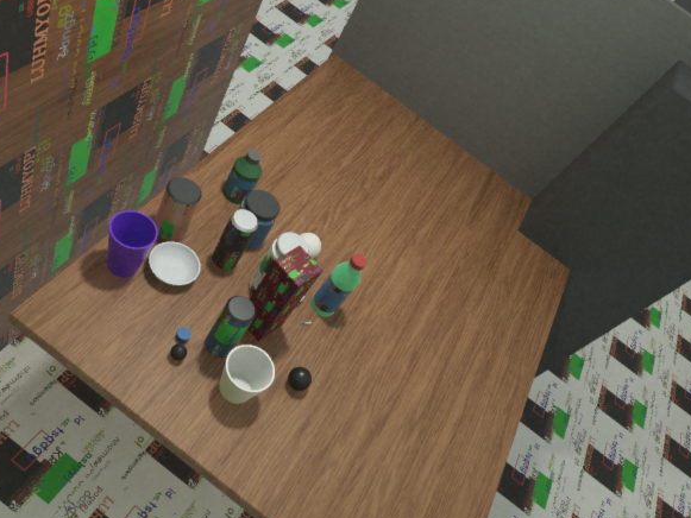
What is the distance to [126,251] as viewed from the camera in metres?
1.039

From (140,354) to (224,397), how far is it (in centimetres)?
16.1

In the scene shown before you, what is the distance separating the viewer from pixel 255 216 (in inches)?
45.80

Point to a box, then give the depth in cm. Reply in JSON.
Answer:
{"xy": [282, 290], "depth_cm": 106.3}

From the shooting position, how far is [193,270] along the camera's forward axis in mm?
1179

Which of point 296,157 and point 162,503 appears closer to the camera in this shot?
point 296,157

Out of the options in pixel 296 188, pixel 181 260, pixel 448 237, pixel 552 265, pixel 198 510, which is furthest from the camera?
pixel 198 510

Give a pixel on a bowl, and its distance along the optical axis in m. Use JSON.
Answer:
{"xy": [174, 264], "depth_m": 1.179}

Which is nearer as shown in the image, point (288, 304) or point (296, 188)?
point (288, 304)

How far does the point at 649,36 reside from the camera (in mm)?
1503

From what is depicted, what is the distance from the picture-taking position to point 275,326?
1169mm

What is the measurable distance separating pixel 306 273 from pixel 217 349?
21.2cm

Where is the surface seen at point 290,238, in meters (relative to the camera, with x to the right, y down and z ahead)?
(-0.101, -0.038, 1.148)

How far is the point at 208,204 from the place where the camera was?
1.308m

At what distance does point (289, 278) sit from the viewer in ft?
3.407

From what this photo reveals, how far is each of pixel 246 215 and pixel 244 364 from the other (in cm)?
27.2

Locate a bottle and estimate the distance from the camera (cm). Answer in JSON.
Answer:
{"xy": [243, 177], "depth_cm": 128.3}

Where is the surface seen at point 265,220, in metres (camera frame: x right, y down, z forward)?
(-0.156, -0.075, 1.220)

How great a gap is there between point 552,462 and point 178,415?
1979 millimetres

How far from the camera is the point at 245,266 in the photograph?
4.129ft
